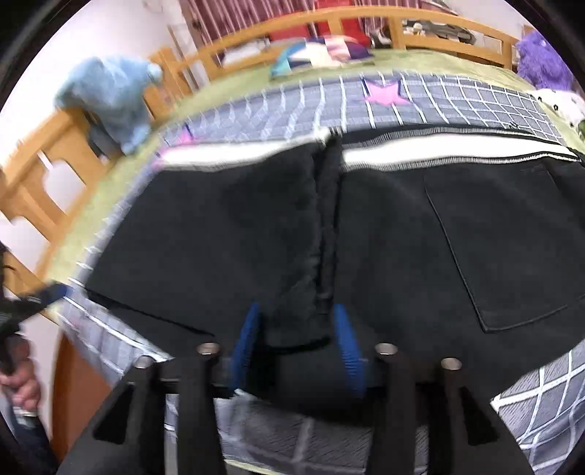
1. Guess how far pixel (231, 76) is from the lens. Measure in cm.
83.9 centimeters
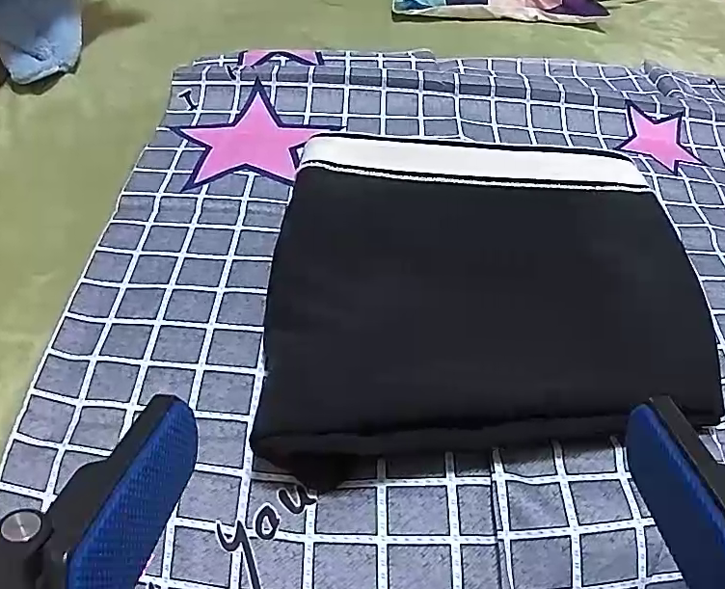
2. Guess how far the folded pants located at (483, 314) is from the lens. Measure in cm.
39.8 centimeters
